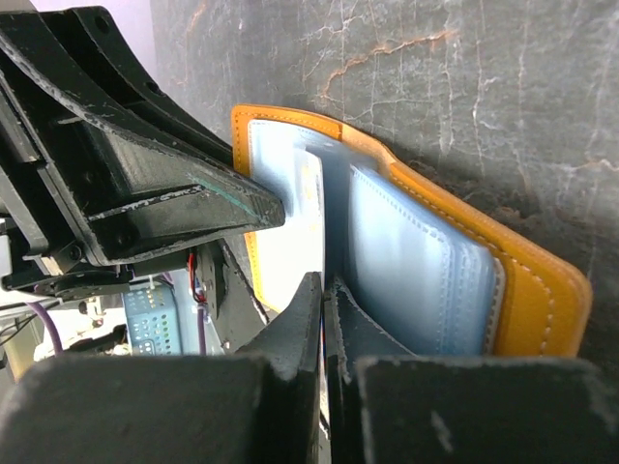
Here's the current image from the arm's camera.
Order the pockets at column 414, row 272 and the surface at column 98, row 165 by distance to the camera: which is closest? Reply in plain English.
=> Of the surface at column 98, row 165 and the pockets at column 414, row 272, the one nearer the lens is the pockets at column 414, row 272.
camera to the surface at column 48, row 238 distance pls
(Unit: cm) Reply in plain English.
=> Seen from the camera, the surface at column 48, row 238 lies at a depth of 17.7 cm.
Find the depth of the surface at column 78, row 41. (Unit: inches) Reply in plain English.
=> The distance between the lens and the surface at column 78, row 41 is 7.0 in.
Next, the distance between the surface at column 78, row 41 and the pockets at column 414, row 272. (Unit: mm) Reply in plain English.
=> The actual distance between the surface at column 78, row 41 and the pockets at column 414, row 272 is close to 170 mm.
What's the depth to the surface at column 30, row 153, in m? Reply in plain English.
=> The distance from the camera to the surface at column 30, row 153 is 0.166 m.
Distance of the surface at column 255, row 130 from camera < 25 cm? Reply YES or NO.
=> YES
